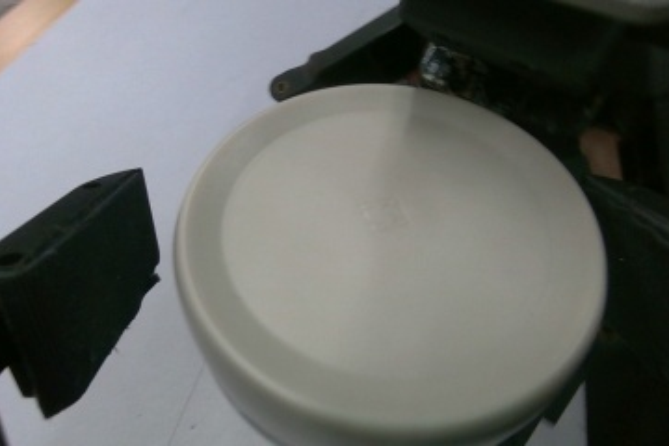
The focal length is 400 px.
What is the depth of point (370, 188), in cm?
8.3
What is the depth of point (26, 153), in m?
0.312
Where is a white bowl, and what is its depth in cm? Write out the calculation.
Pixel: (389, 251)
Edges: (177, 264), (604, 264)
Apparent size = 604 − 177 = 427 px
True size ≈ 7.6 cm
Distance = focal length × true size / apparent size = 400 × 7.6 / 427 = 7.1 cm
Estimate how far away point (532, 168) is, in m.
0.085
